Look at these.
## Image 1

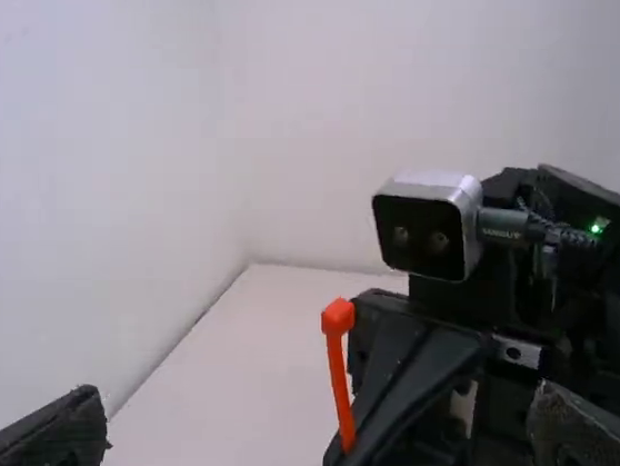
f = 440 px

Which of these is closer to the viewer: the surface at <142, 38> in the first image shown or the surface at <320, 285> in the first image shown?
the surface at <142, 38> in the first image shown
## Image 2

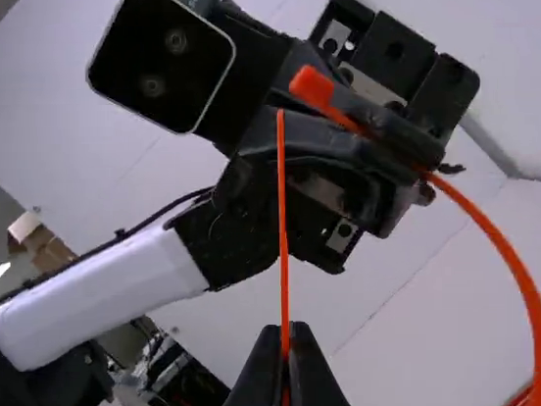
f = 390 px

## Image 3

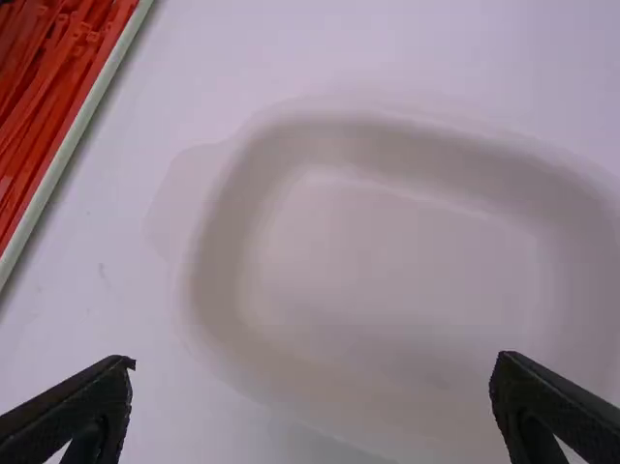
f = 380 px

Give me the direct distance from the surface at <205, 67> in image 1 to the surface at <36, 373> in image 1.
about 23.6 in
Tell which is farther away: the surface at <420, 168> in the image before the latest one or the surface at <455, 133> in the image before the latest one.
the surface at <455, 133> in the image before the latest one
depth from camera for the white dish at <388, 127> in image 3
about 7.5 in
